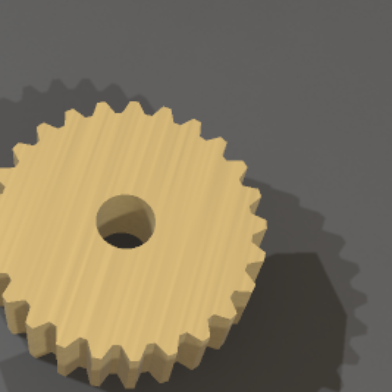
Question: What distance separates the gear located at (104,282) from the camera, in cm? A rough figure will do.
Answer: 13cm

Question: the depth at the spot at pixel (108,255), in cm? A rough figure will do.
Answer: 13cm

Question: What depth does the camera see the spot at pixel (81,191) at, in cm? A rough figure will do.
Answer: 13cm

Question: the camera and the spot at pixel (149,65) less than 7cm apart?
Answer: no

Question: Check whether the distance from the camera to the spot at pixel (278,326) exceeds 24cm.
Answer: no

